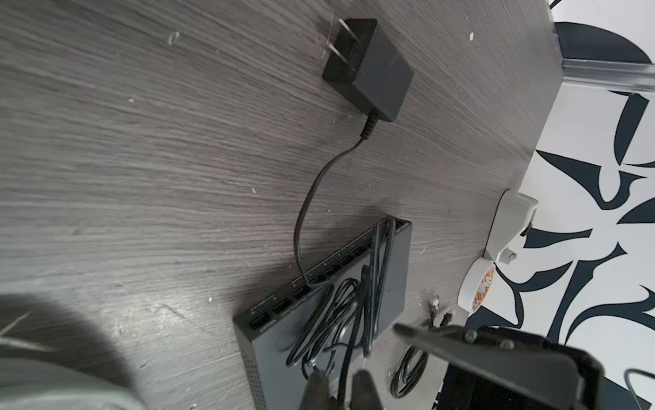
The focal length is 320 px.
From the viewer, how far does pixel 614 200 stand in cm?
55.7

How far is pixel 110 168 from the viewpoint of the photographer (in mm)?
128

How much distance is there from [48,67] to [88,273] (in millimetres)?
74

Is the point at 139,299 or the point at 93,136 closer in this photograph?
the point at 93,136

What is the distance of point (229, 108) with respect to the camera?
153 mm

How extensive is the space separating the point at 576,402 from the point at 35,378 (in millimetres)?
214

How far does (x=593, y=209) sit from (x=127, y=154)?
72.9 cm

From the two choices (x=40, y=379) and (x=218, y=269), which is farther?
(x=218, y=269)

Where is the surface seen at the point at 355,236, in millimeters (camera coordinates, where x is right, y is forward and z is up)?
(24, 263, -24)

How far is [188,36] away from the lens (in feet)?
0.433

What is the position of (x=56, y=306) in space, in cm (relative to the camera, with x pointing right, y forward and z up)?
(-10.9, 13.0, -3.8)

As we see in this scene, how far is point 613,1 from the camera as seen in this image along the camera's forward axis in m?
0.417

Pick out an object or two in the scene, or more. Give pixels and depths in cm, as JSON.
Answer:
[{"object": "switch port", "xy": [314, 277], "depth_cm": 22.5}]

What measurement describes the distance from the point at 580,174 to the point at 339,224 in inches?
23.34

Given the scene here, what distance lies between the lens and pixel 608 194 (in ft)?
1.847

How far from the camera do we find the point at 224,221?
0.171m

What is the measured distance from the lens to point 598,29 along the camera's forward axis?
1.569 ft

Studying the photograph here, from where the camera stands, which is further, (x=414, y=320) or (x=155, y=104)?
(x=414, y=320)
